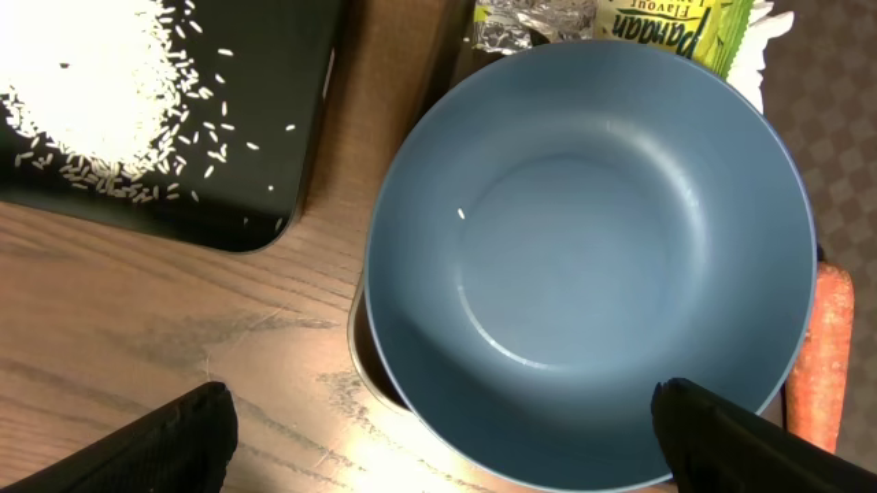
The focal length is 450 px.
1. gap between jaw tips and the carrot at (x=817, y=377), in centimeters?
Distance is 24.2 centimeters.
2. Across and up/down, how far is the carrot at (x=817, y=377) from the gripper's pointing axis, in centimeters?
Move the gripper 19.7 centimeters right and 9.0 centimeters down.
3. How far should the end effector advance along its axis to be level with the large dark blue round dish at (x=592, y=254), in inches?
5.7 inches.
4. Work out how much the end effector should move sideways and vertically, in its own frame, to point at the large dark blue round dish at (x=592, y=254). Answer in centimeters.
It's 8.2 centimeters right and 3.7 centimeters down.
